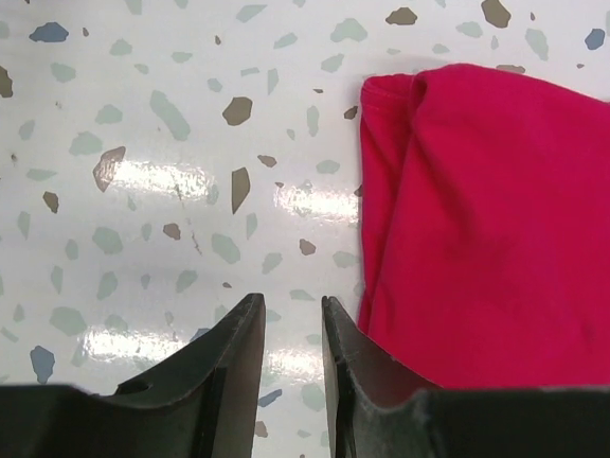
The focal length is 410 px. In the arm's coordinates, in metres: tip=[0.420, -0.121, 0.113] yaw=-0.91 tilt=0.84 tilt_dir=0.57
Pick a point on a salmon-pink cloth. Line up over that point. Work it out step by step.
Salmon-pink cloth: at (504, 186)
Where the gripper would land: (281, 275)
Error right in the image ≈ 0.132 m
Error up in the image ≈ 0.054 m
Image right, in the arm's axes = (cos(yaw), sin(yaw)) = (cos(-0.91), sin(-0.91)) = (0.614, -0.790)
Image up, in the arm's axes = (-sin(yaw), cos(yaw)) = (0.790, 0.614)
Move = error right · image right + error up · image up = 0.132 · (0.614, -0.790) + 0.054 · (0.790, 0.614) = (0.124, -0.071) m
Goal = tip + move = (0.420, -0.121) + (0.124, -0.071) = (0.544, -0.192) m
Distance to move = √(0.124² + (-0.071)²) = 0.143 m
Lined up already (within 0.02 m)? 0.143 ≥ 0.02, so no
